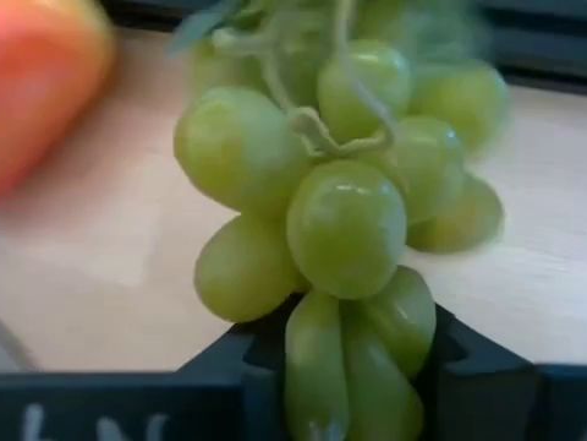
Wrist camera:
the spot at pixel (472, 102) camera range:
8.7 centimetres
the spot at pixel (412, 136) distance to camera:
7.5 centimetres
farther from viewpoint the spot at pixel (341, 217) vs the spot at pixel (184, 210):
The spot at pixel (184, 210)
the spot at pixel (472, 102) to the spot at pixel (412, 136) dist:
2.3 centimetres
straight-line distance the spot at pixel (184, 210) to the spot at pixel (343, 254):
8.9 centimetres
camera-to-spot at pixel (333, 357) distance:
6.8 centimetres
the spot at pixel (343, 254) distance from lens:
6.5 centimetres
